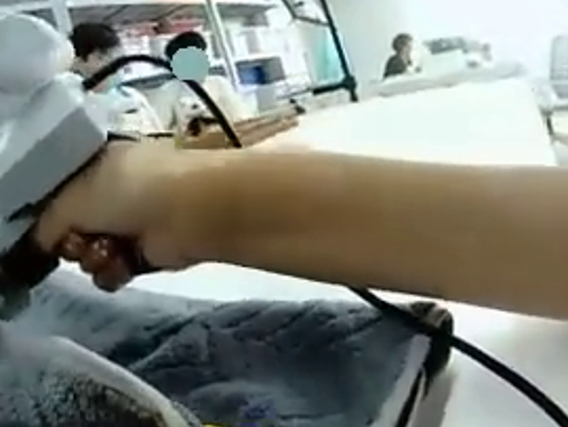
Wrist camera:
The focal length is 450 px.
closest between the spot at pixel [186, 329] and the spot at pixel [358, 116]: the spot at pixel [186, 329]
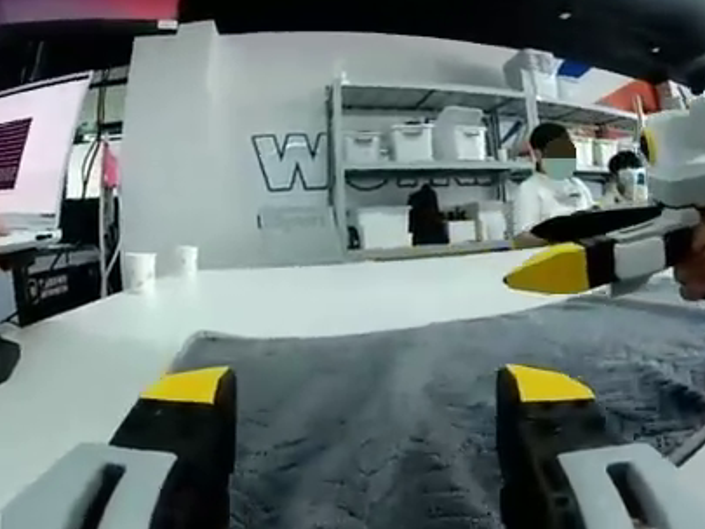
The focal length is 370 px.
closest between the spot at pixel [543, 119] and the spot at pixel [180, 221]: the spot at pixel [180, 221]
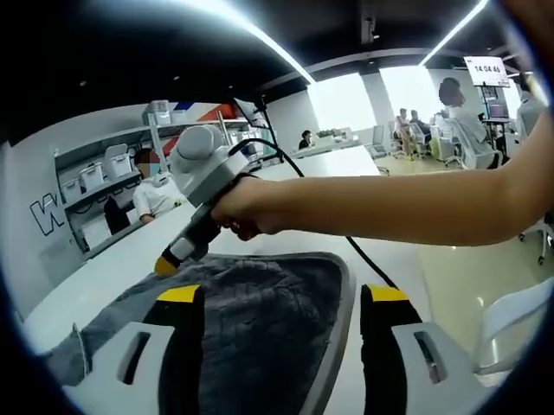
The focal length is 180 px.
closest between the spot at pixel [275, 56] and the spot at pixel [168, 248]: the spot at pixel [168, 248]
